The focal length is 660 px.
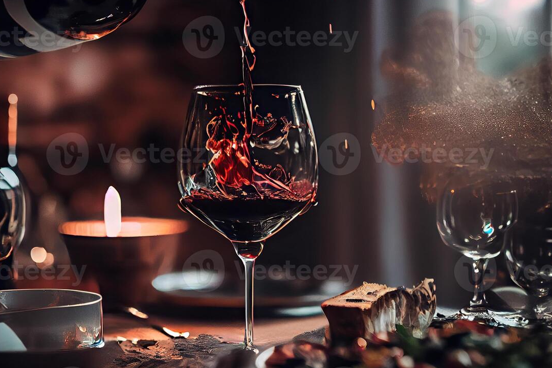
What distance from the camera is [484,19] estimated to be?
119cm

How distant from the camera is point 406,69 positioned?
3.93 ft

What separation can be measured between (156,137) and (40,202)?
1.18ft

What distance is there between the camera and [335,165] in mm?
1541

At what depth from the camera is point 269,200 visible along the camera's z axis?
0.62 meters

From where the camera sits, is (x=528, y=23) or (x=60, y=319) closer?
(x=60, y=319)

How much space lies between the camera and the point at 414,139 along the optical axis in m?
1.00

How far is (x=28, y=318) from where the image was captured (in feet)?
1.80

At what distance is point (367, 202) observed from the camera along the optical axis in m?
1.51

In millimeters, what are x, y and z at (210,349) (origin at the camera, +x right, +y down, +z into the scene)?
(-61, 154, 619)

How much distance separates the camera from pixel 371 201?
1.50 meters

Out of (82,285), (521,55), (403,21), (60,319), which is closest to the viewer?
(60,319)

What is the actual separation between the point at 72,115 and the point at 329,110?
2.27 ft

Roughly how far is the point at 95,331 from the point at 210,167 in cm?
18

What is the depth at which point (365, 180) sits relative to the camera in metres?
1.50

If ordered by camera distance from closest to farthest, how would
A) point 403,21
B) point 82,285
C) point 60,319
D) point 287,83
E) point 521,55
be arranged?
point 60,319
point 82,285
point 521,55
point 403,21
point 287,83

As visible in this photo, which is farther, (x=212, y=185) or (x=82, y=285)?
(x=82, y=285)

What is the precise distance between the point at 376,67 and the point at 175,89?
66cm

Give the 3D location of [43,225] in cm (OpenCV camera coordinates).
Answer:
(-56, 10, 158)

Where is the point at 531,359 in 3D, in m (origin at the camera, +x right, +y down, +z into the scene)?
(0.18, 0.12, 0.48)

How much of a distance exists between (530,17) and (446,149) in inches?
13.8

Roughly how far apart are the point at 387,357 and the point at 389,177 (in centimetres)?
98

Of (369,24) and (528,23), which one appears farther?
(369,24)
